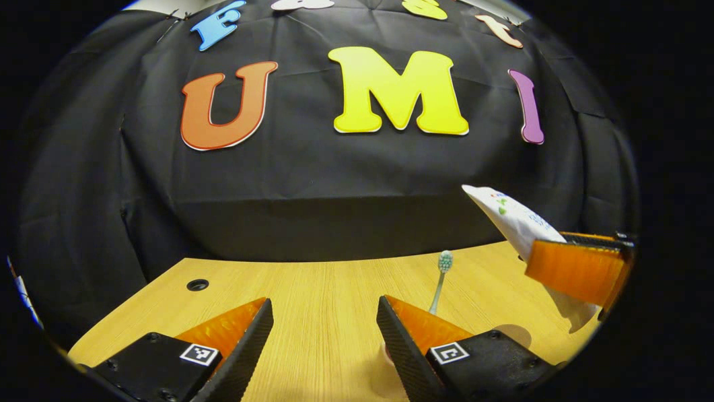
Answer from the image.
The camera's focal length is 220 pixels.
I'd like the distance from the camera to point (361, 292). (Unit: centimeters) Point (361, 292) lies at roughly 34.6 cm from the camera.
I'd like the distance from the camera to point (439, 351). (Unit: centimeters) Point (439, 351) lies at roughly 6.6 cm from the camera.
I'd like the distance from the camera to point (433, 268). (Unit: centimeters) Point (433, 268) lies at roughly 43.3 cm from the camera.
